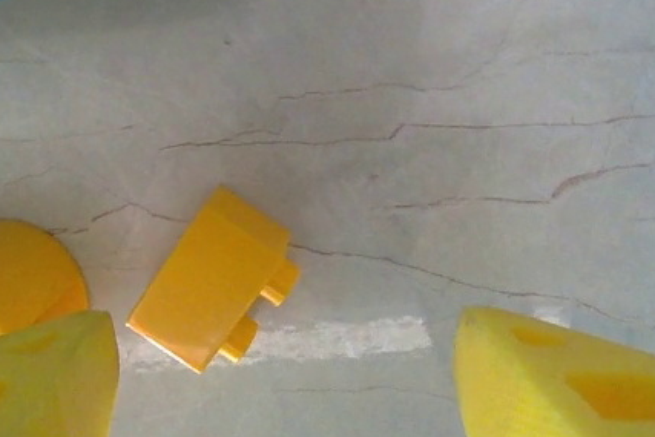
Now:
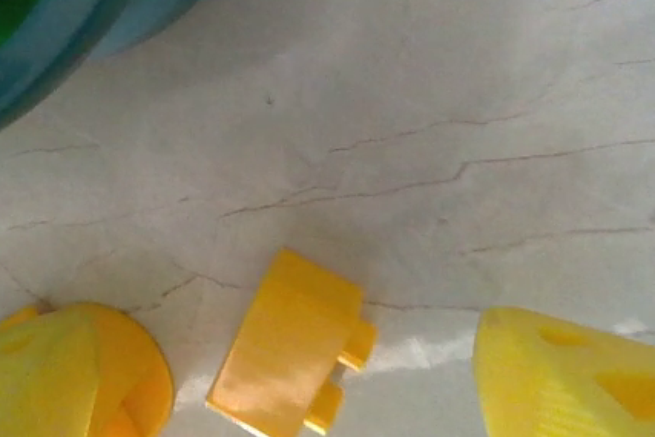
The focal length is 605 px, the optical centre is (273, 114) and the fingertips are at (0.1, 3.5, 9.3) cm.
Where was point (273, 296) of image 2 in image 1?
[205, 231]
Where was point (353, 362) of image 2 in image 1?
[274, 297]
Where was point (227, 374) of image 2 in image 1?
[149, 301]
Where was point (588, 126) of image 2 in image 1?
[512, 104]
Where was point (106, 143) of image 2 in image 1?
[56, 61]
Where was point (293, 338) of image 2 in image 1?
[221, 269]
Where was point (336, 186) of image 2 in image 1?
[280, 132]
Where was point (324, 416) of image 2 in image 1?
[238, 345]
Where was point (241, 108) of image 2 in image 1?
[199, 45]
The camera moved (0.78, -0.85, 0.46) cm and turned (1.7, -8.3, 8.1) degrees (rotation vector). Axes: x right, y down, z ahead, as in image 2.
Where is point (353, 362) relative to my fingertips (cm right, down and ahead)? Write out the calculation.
In image 1: (274, 297)
Lens distortion: small
Corrected for the turn = (274, 297) rotated by (-1.7, 8.3, -8.1) degrees = (390, 311)
Disparity in y = 311 - 362 = -51 px
Pixels from centre = 311 - 114 = 197 px
Depth = (focal length · move down - pixels from centre · move ahead) / disparity = (605 · (-0.85) - 197 · 0.46) / (-51) = (-514.25 - 90.62) / (-51) = -604.87 / (-51) = 11.9 cm
Right of the camera = (x - centre x) · depth / focal length = (353 - 273) · 11.9 / 605 = 1.6 cm
Down from the camera = (y - centre y) · depth / focal length = (362 - 114) · 11.9 / 605 = 4.9 cm
Offset = (right, down, depth) - fingertips = (1.6, 4.9, 11.9) - (0.1, 3.5, 9.3) = (1.5, 1.4, 2.6) cm
Between the fingers? no
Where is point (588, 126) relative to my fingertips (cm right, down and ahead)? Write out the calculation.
In image 1: (512, 104)
Lens distortion: small
Corrected for the turn = (512, 104) rotated by (-1.7, 8.3, -8.1) degrees = (617, 79)
Disparity in y = 79 - 126 = -47 px
Pixels from centre = 79 - 114 = -35 px
Depth = (focal length · move down - pixels from centre · move ahead) / disparity = (605 · (-0.85) - (-35) · 0.46) / (-47) = (-514.25 - (-16.1)) / (-47) = -498.15 / (-47) = 10.6 cm
Right of the camera = (x - centre x) · depth / focal length = (588 - 273) · 10.6 / 605 = 5.5 cm
Down from the camera = (y - centre y) · depth / focal length = (126 - 114) · 10.6 / 605 = 0.2 cm
Offset = (right, down, depth) - fingertips = (5.5, 0.2, 10.6) - (0.1, 3.5, 9.3) = (5.4, -3.3, 1.3) cm
Between the fingers? no
